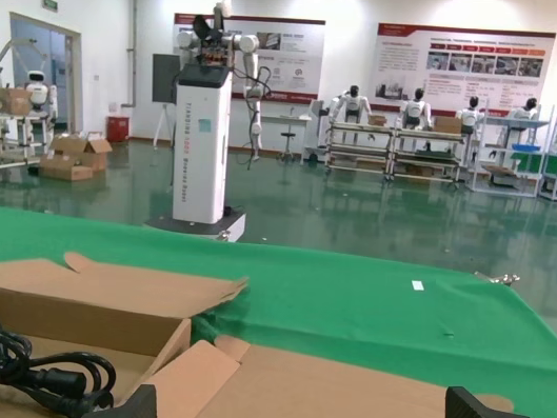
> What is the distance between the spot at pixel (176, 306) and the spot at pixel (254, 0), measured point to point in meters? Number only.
6.66
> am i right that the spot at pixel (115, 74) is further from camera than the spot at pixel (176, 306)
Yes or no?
yes
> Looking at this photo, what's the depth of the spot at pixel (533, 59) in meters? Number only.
5.90
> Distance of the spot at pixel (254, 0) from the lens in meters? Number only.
6.29
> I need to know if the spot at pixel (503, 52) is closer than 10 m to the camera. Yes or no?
yes
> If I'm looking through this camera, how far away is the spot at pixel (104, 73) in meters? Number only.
6.52
